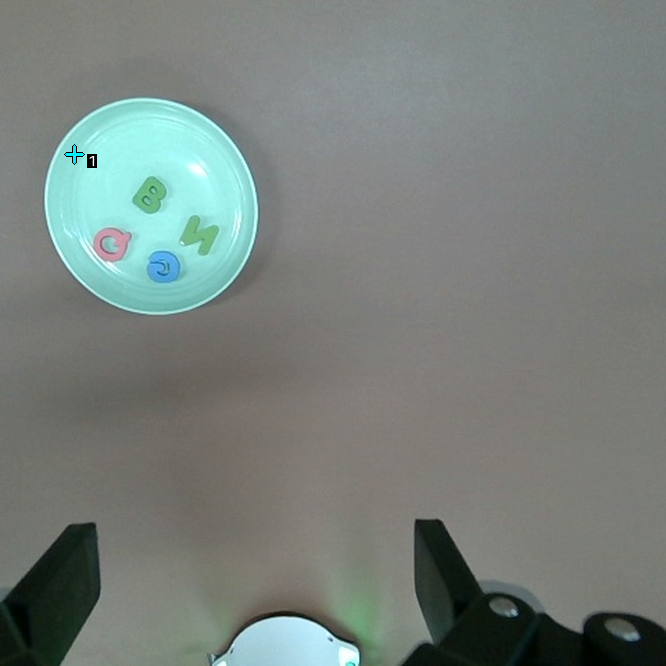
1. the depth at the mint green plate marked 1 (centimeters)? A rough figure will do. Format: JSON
{"estimate_cm": 49}
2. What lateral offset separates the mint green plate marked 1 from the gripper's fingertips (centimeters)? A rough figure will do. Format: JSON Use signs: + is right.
{"right_cm": -19}
